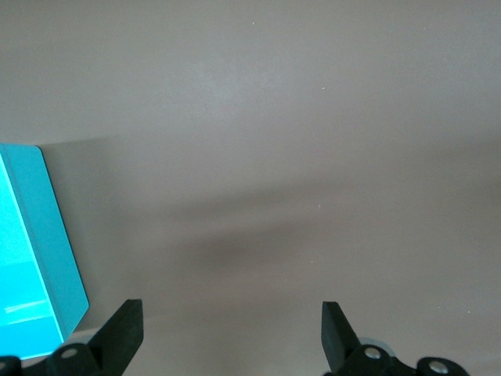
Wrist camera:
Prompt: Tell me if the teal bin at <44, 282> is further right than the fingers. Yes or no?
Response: No

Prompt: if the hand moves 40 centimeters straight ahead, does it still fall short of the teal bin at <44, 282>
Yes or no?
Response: No

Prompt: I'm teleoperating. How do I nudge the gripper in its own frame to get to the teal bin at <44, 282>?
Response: 29.0 centimeters to the left / 9.2 centimeters down / 26.0 centimeters forward

